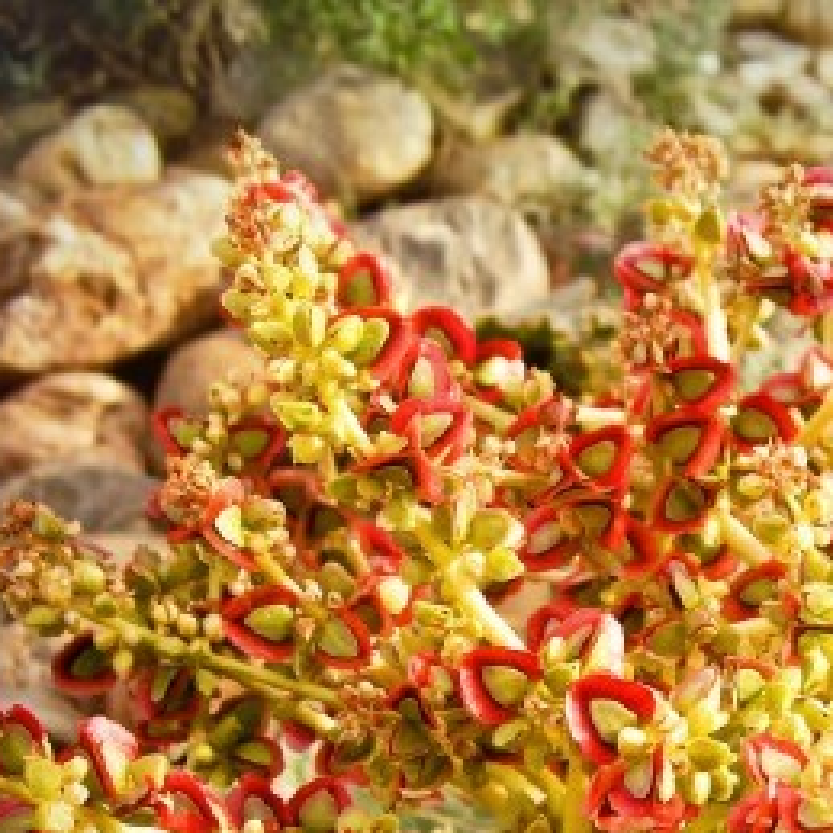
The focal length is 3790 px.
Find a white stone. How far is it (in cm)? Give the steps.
Pixel: (461, 255)
Edges: (358, 226), (548, 281)
Span in pixels = √((548 − 358)² + (281 − 226)²) = 198 px
True span ≈ 7.2 cm
Depth = focal length × true span / span in pixels = 3790 × 7.2 / 198 = 137.8 cm
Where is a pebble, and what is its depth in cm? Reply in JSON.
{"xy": [85, 284], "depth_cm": 127.1}
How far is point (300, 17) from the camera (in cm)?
149.1
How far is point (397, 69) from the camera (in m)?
1.49
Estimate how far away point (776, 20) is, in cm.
164.3
